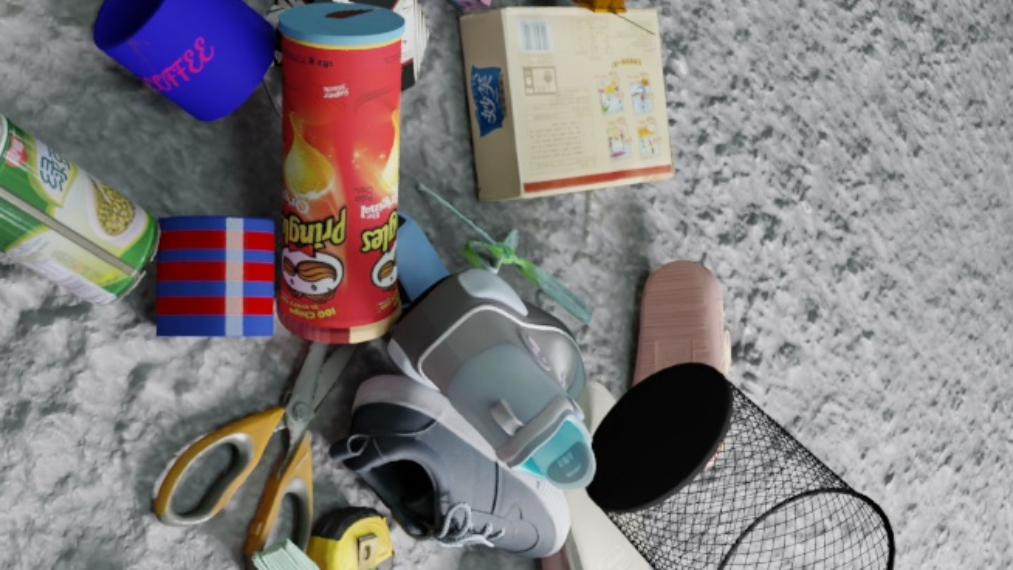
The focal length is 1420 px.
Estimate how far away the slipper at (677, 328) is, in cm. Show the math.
Edges: (678, 259), (677, 365)
Actual size across the line of sight ≈ 9.6 cm
Apparent size = √((678 - 677)² + (365 - 259)²) = 106 px
Depth = focal length × actual size / apparent size = 1420 × 9.6 / 106 = 128.6 cm
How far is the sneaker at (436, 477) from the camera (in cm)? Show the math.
Edges: (355, 394), (554, 553)
Actual size across the line of sight ≈ 19.1 cm
Apparent size = √((554 - 355)² + (553 - 394)²) = 255 px
Depth = focal length × actual size / apparent size = 1420 × 19.1 / 255 = 106.4 cm
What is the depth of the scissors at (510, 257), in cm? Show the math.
Edges: (418, 185), (590, 320)
Actual size across the line of sight ≈ 17.1 cm
Apparent size = √((590 - 418)² + (320 - 185)²) = 219 px
Depth = focal length × actual size / apparent size = 1420 × 17.1 / 219 = 110.9 cm
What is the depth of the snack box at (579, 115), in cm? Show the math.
Edges: (467, 103), (666, 103)
Actual size across the line of sight ≈ 16.9 cm
Apparent size = 666 - 467 = 199 px
Depth = focal length × actual size / apparent size = 1420 × 16.9 / 199 = 120.6 cm
